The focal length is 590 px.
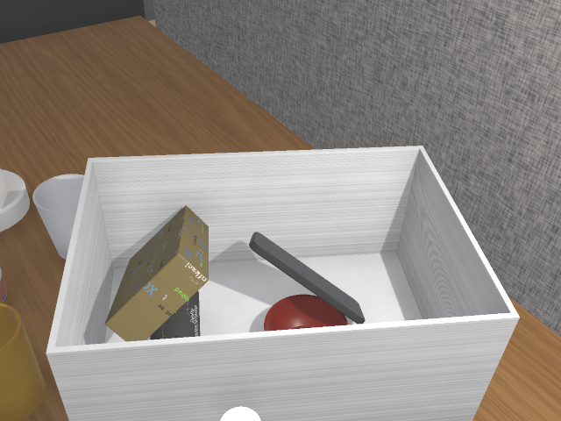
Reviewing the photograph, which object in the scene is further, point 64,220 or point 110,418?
point 64,220

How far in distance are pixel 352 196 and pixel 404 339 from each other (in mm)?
260

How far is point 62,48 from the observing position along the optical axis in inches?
48.63

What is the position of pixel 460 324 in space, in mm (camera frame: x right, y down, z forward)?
(149, 95, 486)

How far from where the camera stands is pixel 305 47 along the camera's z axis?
0.981m

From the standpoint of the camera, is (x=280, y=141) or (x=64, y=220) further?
(x=280, y=141)

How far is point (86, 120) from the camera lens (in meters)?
1.019

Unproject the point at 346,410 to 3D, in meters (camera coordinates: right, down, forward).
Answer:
(0.062, 0.186, 0.547)

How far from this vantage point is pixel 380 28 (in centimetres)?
82.3

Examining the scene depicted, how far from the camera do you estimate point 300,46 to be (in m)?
0.992

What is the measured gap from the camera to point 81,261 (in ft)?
1.819

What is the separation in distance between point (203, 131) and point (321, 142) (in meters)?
0.207

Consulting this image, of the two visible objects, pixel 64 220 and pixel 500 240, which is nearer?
pixel 64 220

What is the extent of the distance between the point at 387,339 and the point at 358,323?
0.157 metres

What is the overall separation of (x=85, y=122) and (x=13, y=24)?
1.298ft

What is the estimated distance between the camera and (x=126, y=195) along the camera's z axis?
67.2 cm

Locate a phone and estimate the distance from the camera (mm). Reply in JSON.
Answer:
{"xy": [306, 277], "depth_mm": 645}

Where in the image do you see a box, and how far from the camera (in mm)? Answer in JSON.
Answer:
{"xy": [161, 277], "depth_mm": 520}

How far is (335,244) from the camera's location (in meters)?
0.765
